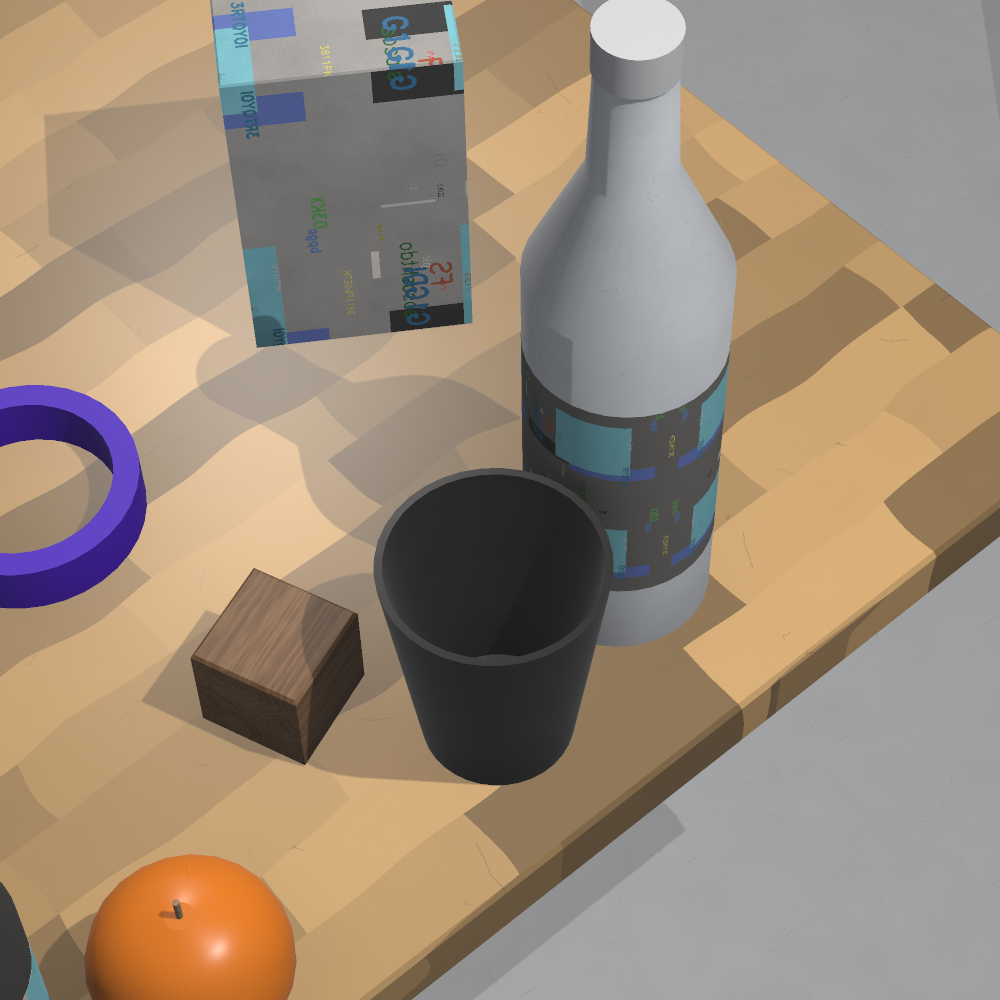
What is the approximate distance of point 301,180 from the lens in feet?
3.366

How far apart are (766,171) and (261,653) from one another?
1.193 ft

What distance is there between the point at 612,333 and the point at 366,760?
0.724 ft

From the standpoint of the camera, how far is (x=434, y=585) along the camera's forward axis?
96.3 cm

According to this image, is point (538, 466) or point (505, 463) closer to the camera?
point (538, 466)

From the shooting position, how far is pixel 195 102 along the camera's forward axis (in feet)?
3.926

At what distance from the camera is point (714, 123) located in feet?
3.883

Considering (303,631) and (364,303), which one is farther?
(364,303)

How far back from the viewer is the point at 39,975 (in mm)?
826

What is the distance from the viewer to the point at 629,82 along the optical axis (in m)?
0.791

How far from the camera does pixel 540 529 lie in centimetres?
94.7

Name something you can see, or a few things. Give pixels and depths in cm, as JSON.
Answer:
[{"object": "cube", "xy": [278, 665], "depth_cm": 95.6}, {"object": "bottle", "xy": [632, 330], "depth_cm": 85.9}]

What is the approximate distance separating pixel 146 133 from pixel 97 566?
254mm

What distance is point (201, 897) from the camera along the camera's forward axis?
875 millimetres

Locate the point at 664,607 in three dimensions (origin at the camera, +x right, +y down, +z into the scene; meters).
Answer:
(0.065, 0.043, 0.998)

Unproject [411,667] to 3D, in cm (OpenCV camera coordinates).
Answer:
(-3.2, 6.1, 91.6)

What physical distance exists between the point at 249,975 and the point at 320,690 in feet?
0.436

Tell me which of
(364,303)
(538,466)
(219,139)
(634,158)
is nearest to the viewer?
(634,158)
